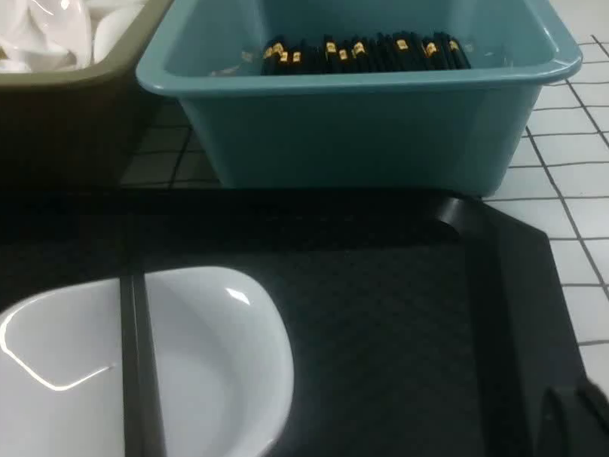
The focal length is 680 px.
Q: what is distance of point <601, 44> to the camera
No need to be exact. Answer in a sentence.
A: Point <601, 44> appears at a camera distance of 0.60 meters.
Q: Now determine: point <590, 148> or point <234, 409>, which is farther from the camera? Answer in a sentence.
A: Comparing point <590, 148> with point <234, 409>, the object at greater depth is point <590, 148>.
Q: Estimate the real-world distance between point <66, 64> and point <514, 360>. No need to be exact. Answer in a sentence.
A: The vector from point <66, 64> to point <514, 360> has a length of 0.35 meters.
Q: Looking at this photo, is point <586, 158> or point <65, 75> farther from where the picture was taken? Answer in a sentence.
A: Out of point <586, 158> and point <65, 75>, the one further from the camera is point <586, 158>.
